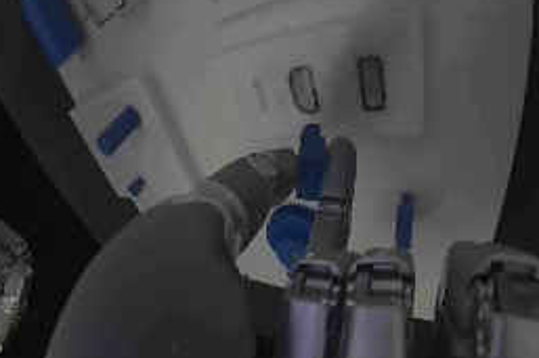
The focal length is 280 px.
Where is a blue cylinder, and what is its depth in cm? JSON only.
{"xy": [128, 118], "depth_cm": 20.6}
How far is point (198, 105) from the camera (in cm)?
19.7
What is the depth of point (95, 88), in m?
0.237
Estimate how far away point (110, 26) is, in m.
0.183
